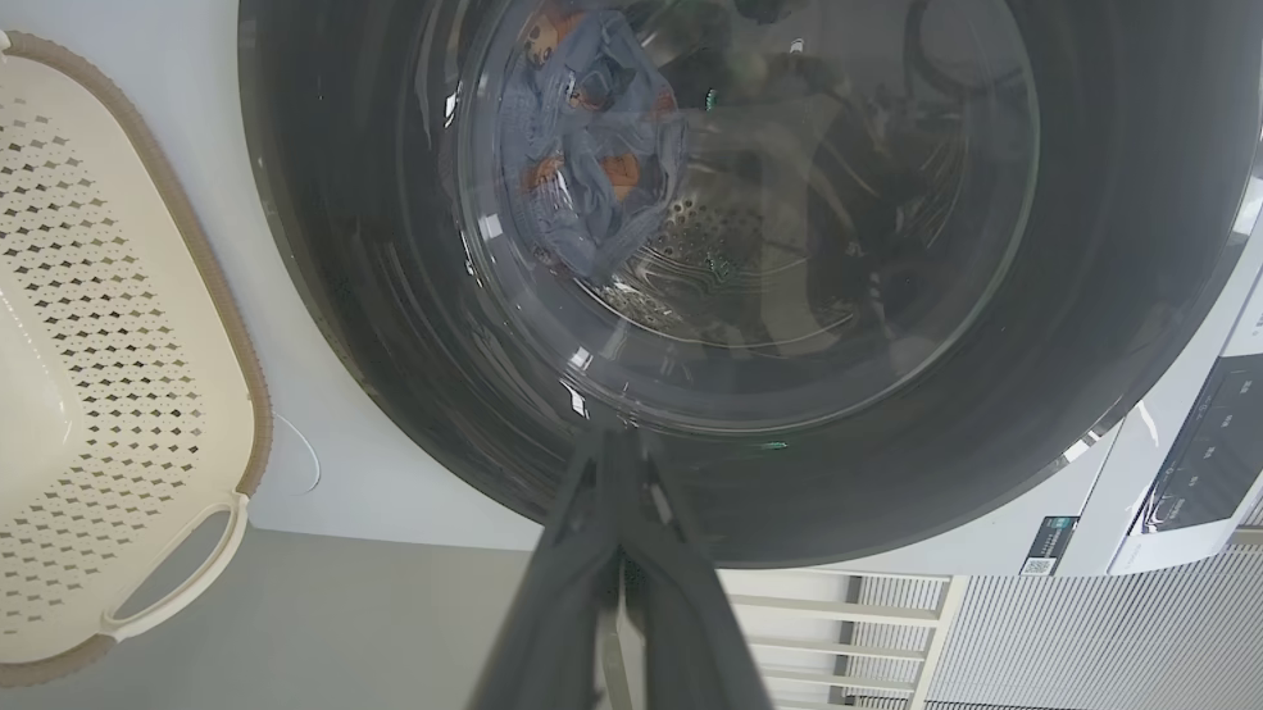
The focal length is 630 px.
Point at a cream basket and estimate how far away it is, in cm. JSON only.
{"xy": [41, 391], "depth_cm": 39.9}
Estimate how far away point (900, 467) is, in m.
0.358
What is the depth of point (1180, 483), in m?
0.372
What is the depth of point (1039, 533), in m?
0.406
